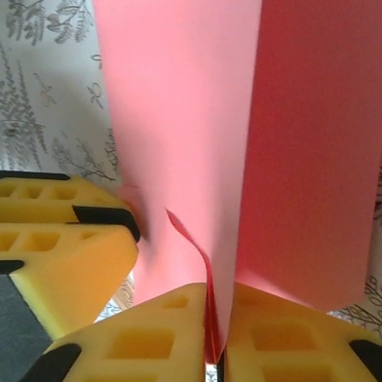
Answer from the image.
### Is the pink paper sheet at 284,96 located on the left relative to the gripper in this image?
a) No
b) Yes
a)

